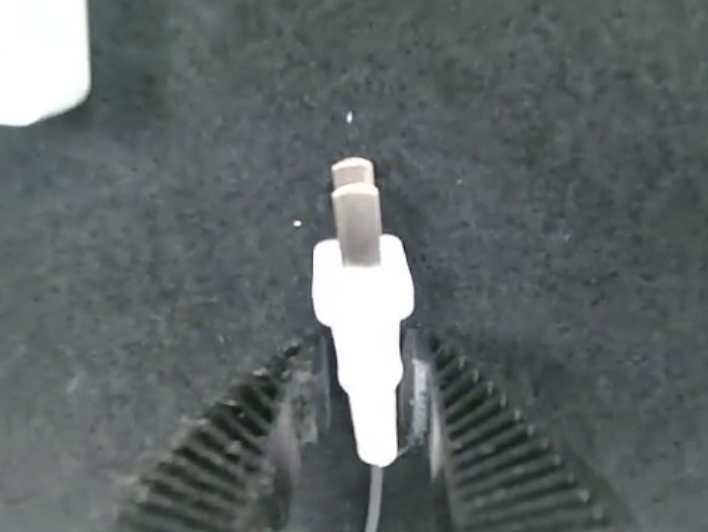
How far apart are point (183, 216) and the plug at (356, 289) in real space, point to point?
3.2 cm.

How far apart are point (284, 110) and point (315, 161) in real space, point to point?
0.9 cm.

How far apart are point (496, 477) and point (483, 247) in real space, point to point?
4.1 cm.

